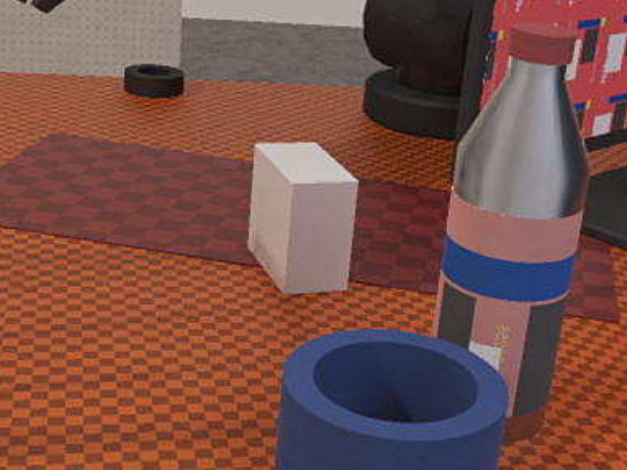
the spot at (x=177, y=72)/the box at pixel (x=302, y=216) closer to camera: the box at pixel (x=302, y=216)
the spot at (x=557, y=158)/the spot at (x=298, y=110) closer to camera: the spot at (x=557, y=158)
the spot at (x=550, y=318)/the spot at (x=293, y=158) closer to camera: the spot at (x=550, y=318)
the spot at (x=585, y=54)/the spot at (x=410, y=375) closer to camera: the spot at (x=410, y=375)
